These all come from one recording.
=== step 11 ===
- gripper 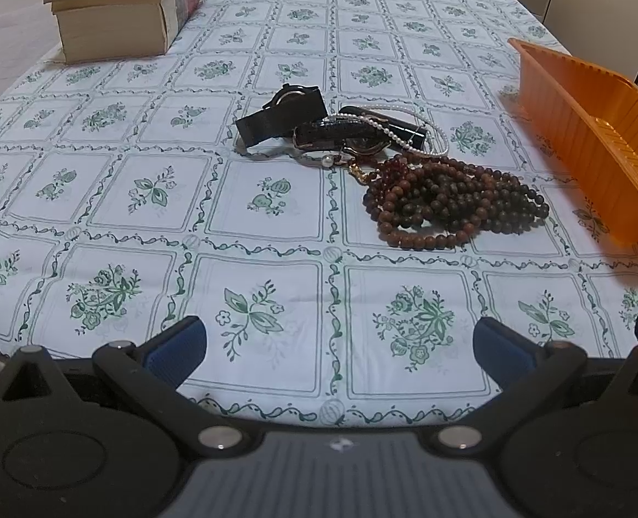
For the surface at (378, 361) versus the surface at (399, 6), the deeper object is the surface at (399, 6).
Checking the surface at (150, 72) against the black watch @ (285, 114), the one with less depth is the black watch @ (285, 114).
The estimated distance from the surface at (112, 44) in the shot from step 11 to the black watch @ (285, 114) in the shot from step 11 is 29 cm.
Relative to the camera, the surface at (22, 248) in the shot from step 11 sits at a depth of 22 cm.
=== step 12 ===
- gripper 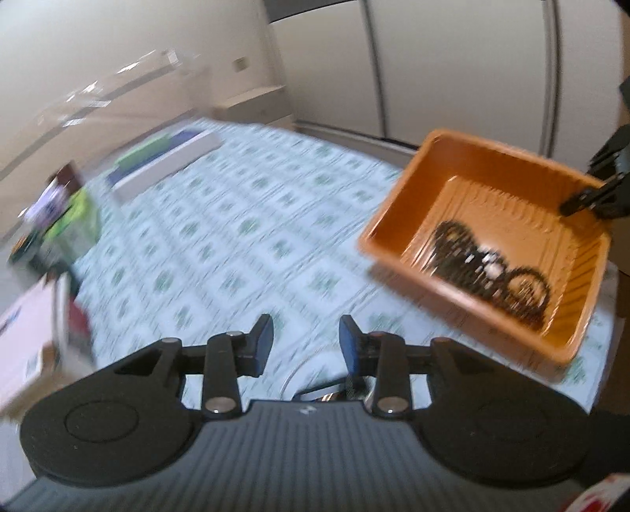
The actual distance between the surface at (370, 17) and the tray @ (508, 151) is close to 125 cm.
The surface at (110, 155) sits 133 cm from the camera.
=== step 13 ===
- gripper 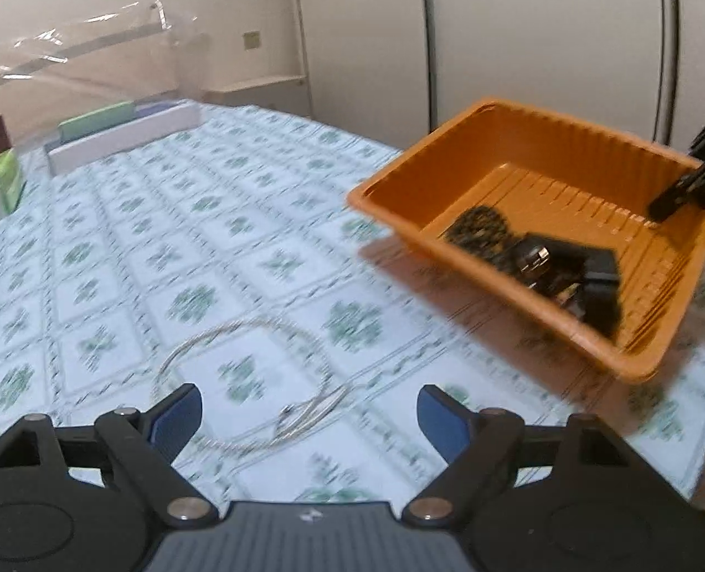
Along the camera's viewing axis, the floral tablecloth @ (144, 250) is 39 cm out.
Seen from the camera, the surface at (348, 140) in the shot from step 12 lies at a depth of 168 cm.
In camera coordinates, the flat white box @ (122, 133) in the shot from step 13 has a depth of 72 cm.
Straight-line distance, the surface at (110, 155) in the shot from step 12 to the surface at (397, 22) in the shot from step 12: 163 cm.
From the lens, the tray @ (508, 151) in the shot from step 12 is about 28 cm away.
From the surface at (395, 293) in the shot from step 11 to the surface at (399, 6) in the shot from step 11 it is 56 cm.
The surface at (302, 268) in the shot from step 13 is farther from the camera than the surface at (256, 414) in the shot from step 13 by 12 cm.
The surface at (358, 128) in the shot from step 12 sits 160 cm from the camera.
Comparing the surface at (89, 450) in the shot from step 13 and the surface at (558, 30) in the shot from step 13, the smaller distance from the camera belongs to the surface at (89, 450) in the shot from step 13.
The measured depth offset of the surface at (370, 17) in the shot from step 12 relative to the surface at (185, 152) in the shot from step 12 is 28 cm.
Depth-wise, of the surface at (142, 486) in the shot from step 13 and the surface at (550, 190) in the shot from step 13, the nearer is the surface at (142, 486) in the shot from step 13.
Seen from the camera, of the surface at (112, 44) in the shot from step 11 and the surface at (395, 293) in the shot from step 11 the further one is the surface at (112, 44) in the shot from step 11.
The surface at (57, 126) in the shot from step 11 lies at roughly 32 cm from the camera.
